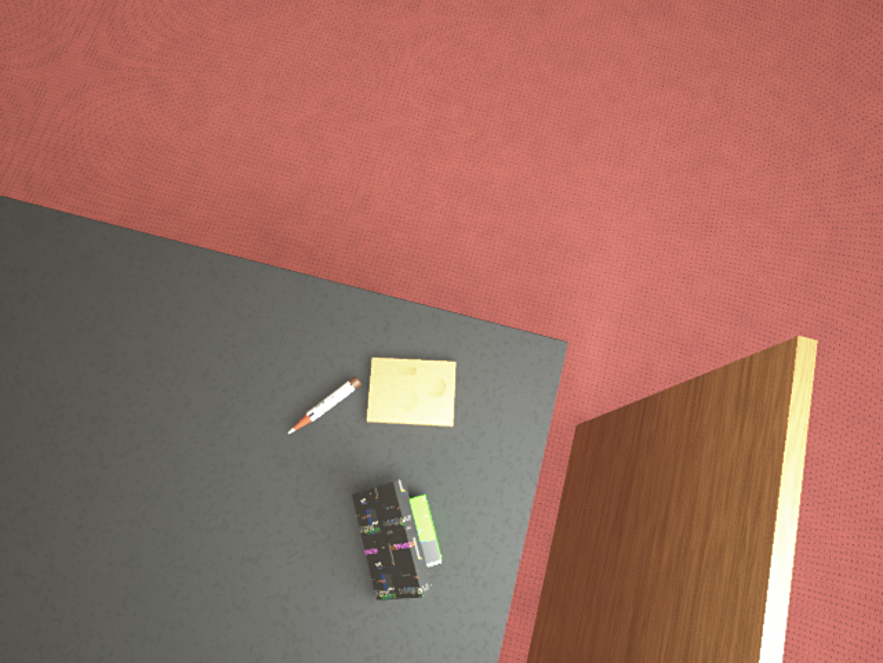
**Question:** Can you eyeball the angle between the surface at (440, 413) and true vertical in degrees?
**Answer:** 90 deg

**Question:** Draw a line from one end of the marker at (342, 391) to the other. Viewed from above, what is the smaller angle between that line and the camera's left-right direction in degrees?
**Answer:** 38 deg

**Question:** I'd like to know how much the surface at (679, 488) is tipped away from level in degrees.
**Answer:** 90 deg

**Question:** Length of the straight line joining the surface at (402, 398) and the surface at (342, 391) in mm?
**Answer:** 82 mm

